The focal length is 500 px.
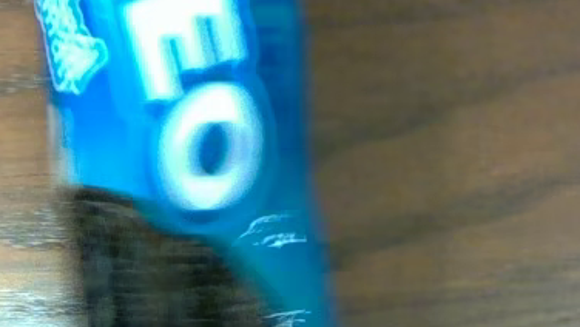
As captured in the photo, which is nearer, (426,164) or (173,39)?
(173,39)

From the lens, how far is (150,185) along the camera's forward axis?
0.231ft

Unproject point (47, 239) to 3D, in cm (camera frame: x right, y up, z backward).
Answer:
(-5.2, -1.6, -10.1)

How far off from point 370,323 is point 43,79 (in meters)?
0.090

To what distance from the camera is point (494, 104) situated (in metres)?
0.122

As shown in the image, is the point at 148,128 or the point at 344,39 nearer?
the point at 148,128

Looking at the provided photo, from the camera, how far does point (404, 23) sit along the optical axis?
119mm

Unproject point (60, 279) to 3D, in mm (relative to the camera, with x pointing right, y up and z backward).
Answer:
(-49, -25, -101)

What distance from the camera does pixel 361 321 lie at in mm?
114

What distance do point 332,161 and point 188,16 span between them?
5.3cm

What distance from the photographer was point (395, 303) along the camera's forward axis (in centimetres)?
11.6

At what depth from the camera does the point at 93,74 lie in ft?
0.235

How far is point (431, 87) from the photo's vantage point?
0.392ft

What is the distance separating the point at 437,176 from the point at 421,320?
33 millimetres

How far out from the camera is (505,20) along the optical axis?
12.4 cm

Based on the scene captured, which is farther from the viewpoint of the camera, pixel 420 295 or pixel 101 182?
pixel 420 295

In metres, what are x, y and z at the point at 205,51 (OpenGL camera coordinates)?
(-0.012, 0.016, -0.072)

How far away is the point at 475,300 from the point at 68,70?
0.100m

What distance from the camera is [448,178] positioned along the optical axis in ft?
0.392

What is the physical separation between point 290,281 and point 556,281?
0.080 meters

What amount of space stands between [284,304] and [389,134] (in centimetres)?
5.7
